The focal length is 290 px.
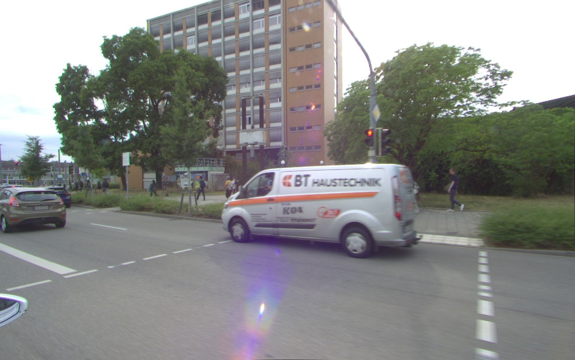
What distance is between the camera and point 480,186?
21.7 m

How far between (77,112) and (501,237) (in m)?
46.5

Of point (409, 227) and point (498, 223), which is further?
point (498, 223)

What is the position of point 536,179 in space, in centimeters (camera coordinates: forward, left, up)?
(1753, -1482, 32)

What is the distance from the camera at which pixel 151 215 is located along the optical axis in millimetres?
14974

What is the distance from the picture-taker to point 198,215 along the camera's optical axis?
1346 centimetres

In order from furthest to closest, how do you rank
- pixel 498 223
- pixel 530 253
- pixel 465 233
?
1. pixel 465 233
2. pixel 498 223
3. pixel 530 253

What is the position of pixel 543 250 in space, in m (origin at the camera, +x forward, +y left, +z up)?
(6.63, -5.76, -1.42)

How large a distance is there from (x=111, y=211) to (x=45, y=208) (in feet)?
24.6

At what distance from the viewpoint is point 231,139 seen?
61.7 metres

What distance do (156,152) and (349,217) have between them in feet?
114

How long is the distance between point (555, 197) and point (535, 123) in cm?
659

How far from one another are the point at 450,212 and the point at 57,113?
4578cm

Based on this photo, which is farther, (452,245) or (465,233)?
(465,233)

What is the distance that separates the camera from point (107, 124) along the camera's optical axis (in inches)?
1391

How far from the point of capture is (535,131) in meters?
13.2

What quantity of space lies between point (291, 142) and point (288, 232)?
49762 mm

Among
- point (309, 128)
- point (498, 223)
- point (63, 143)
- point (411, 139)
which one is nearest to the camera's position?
point (498, 223)

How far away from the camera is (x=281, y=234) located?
23.9 ft

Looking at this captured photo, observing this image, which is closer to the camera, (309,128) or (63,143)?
(63,143)

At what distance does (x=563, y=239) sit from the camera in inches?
261

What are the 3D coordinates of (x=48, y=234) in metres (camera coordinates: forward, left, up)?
(9.10, 7.41, -1.45)

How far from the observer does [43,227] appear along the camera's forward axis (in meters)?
10.5
